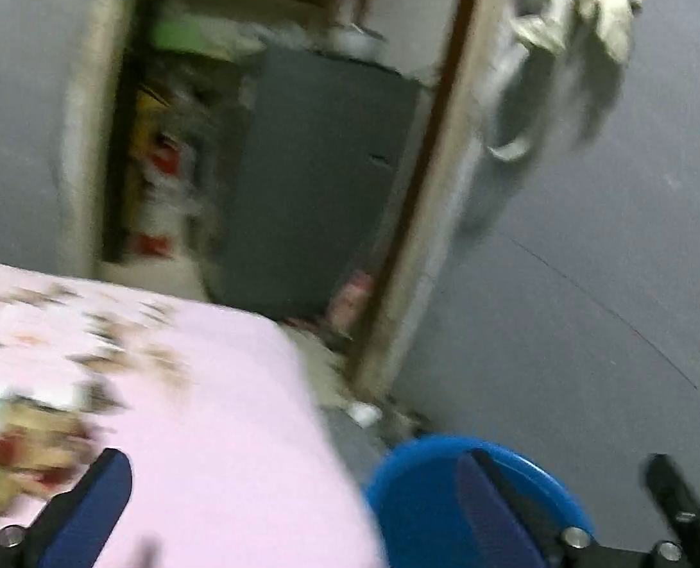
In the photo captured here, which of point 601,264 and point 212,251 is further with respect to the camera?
point 212,251

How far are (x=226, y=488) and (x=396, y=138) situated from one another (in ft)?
3.719

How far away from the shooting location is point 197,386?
216mm

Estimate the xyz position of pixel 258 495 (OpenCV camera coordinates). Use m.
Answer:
(-0.043, 0.103, 0.169)

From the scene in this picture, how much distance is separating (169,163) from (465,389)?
1.281 m

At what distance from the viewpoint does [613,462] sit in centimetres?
52.5

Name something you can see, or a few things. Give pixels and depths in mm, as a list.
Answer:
- tabletop (223, 485): 167 mm

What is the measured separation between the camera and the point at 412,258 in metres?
0.899

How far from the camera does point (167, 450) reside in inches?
6.79

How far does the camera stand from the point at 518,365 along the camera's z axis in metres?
0.763

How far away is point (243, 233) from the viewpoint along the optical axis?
1064mm

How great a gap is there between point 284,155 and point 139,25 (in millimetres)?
798

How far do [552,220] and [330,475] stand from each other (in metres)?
0.710

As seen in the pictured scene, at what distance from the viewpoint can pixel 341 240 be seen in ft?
3.974

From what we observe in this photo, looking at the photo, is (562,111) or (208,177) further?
(208,177)

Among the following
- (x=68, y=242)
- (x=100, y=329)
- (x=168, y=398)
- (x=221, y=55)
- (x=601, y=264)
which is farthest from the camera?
(x=221, y=55)

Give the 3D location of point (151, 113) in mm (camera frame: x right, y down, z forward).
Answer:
(-709, -674, 1256)

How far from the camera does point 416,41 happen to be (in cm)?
117.3
